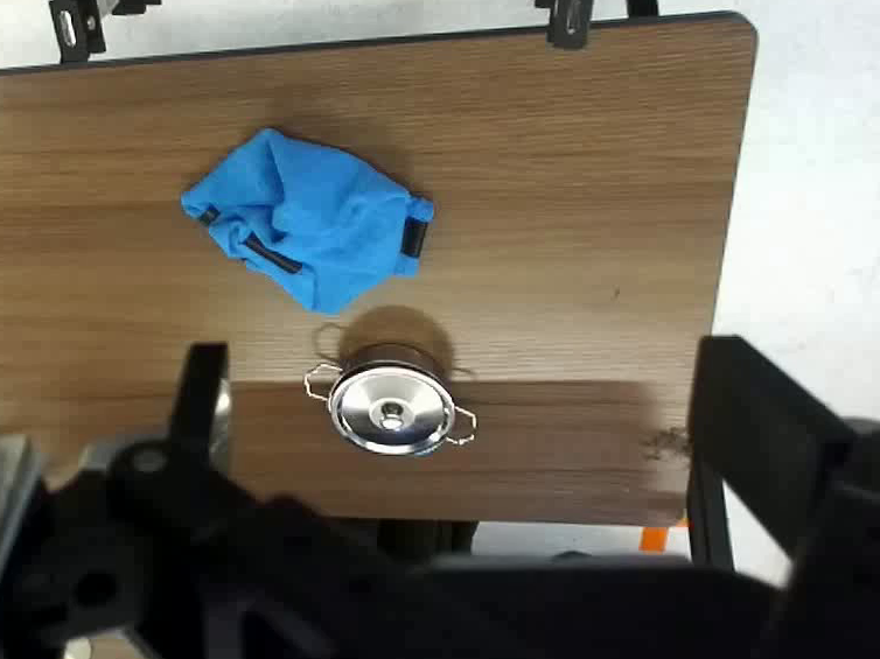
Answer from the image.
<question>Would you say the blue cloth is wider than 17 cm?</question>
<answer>no</answer>
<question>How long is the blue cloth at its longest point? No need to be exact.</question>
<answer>roughly 15 cm</answer>
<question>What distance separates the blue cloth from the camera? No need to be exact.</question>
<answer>roughly 56 cm</answer>
